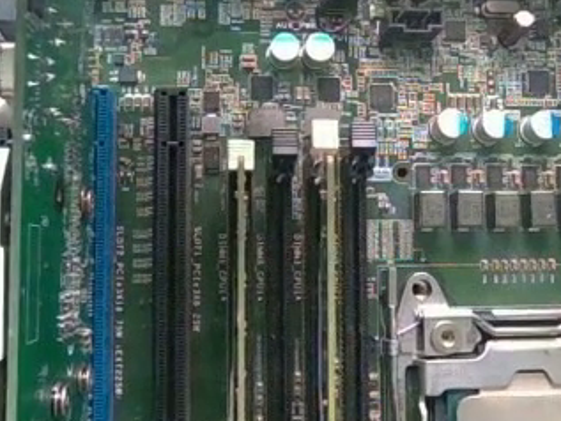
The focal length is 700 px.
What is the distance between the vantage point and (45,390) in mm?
132

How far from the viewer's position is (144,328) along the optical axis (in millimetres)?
187

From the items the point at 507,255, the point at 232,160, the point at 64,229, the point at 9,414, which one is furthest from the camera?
the point at 507,255

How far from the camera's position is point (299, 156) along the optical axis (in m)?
0.191

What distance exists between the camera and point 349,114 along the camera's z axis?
7.69 inches

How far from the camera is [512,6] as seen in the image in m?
0.197

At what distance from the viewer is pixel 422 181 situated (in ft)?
0.640

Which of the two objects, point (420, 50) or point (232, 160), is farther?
point (420, 50)

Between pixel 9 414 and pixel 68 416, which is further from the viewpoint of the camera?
pixel 68 416

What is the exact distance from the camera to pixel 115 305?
0.187 m

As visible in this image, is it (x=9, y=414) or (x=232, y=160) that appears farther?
(x=232, y=160)

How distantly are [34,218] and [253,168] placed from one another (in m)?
0.072

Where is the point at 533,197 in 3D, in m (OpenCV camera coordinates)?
(0.069, -0.004, 0.191)

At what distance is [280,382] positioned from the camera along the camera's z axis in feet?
0.611

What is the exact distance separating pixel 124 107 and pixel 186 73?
19 mm

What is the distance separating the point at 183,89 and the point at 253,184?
0.031 m

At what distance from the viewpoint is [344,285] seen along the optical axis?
7.23 inches

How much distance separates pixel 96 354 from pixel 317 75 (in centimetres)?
9.5

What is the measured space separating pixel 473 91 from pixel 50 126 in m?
0.119

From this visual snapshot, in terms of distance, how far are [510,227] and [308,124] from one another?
0.203 feet

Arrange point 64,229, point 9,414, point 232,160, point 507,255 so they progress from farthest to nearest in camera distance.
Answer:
point 507,255 > point 232,160 > point 64,229 > point 9,414

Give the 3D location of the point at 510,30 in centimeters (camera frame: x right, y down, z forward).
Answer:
(6.4, -5.0, 19.3)

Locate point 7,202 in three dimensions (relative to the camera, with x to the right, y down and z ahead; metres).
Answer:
(-0.047, -0.001, 0.121)
